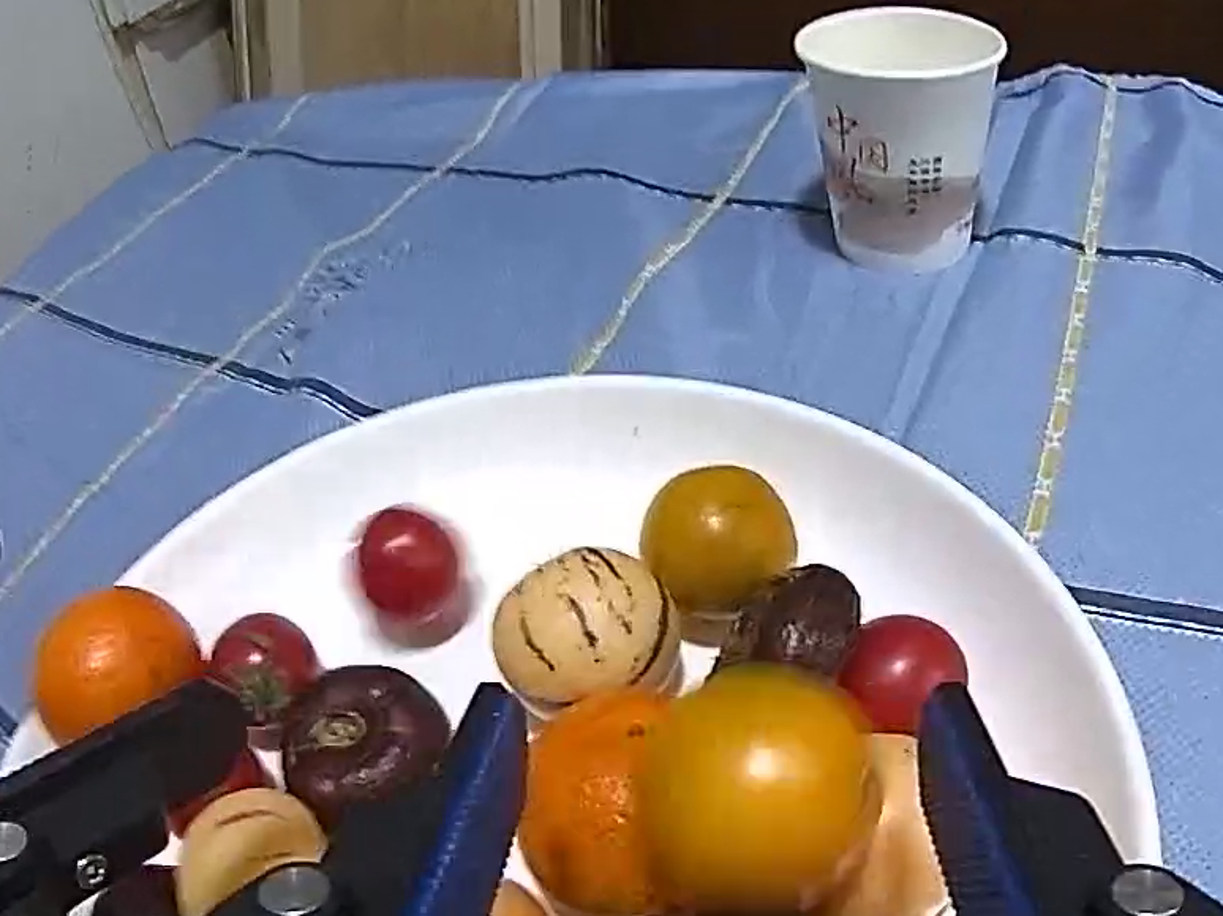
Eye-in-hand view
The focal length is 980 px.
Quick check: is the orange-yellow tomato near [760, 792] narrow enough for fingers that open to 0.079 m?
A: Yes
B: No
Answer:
A: Yes
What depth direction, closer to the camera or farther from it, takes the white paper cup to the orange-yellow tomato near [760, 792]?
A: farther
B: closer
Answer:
B: closer
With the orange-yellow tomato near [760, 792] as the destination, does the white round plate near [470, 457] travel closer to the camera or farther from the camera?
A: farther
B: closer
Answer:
B: closer
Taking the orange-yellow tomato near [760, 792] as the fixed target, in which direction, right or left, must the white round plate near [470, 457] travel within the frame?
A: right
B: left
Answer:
A: right
